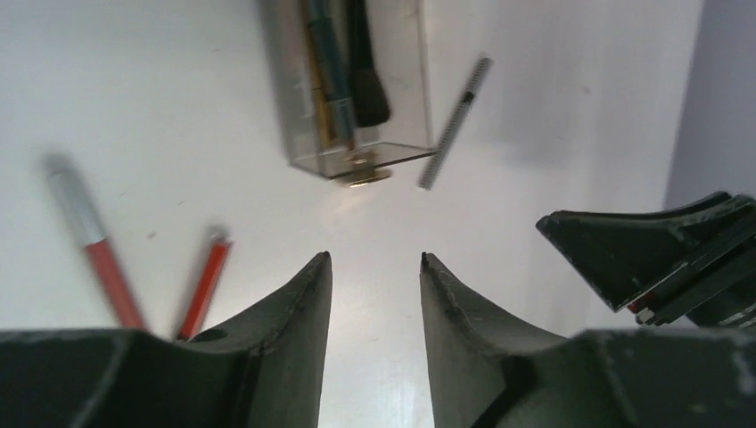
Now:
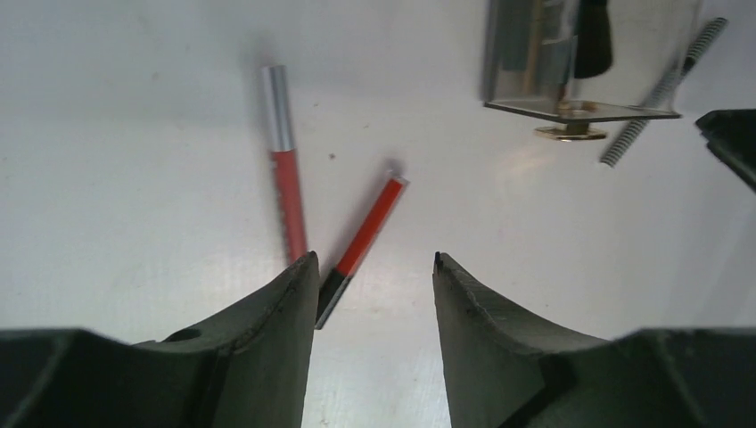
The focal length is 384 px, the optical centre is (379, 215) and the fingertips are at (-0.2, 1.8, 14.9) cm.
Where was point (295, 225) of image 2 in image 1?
[124, 303]
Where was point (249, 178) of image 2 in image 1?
[66, 272]
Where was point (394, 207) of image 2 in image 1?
[224, 266]
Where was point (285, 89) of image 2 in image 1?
[84, 190]
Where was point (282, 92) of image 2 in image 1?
[81, 193]
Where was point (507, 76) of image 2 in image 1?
[302, 136]
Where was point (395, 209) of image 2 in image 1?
[225, 268]
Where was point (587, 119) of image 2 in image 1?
[369, 167]
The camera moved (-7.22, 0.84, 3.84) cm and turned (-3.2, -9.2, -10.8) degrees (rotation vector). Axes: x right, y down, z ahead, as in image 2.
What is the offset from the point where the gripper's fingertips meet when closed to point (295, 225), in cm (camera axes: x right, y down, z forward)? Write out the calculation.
Same point in image 1: (124, 303)
Lens distortion: small
With the camera's turn undone = (124, 303) rotated by (3.2, 9.2, 10.8) degrees = (198, 235)
Shift in x = 198 − 295 = -97 px
Pixels from centre = 198 − 379 = -181 px
Depth = (focal length × move right − pixels from centre × move ahead) / shift = (384 × (-7.22) − (-181) × 3.84) / (-97) = (-2772.48 − (-695.04)) / (-97) = -2077.44 / (-97) = 21.4 cm
Right of the camera = (x − centre x) × depth / focal length = (295 − 379) × 21.4 / 384 = -4.7 cm
Down from the camera = (y − centre y) × depth / focal length = (225 − 215) × 21.4 / 384 = 0.6 cm
From the fingertips = (right, down, depth) − fingertips = (-4.7, 0.6, 21.4) − (-0.2, 1.8, 14.9) = (-4.5, -1.2, 6.5) cm
Between the fingers? no
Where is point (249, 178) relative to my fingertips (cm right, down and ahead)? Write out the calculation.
Same point in image 1: (66, 272)
Lens distortion: small
With the camera's turn undone = (66, 272) rotated by (3.2, 9.2, 10.8) degrees = (155, 198)
Shift in x = 155 − 249 = -94 px
Pixels from centre = 155 − 379 = -224 px
Depth = (focal length × move right − pixels from centre × move ahead) / shift = (384 × (-7.22) − (-224) × 3.84) / (-94) = (-2772.48 − (-860.16)) / (-94) = -1912.32 / (-94) = 20.3 cm
Right of the camera = (x − centre x) × depth / focal length = (249 − 379) × 20.3 / 384 = -6.9 cm
Down from the camera = (y − centre y) × depth / focal length = (178 − 215) × 20.3 / 384 = -2.0 cm
From the fingertips = (right, down, depth) − fingertips = (-6.9, -2.0, 20.3) − (-0.2, 1.8, 14.9) = (-6.7, -3.8, 5.4) cm
Between the fingers? no
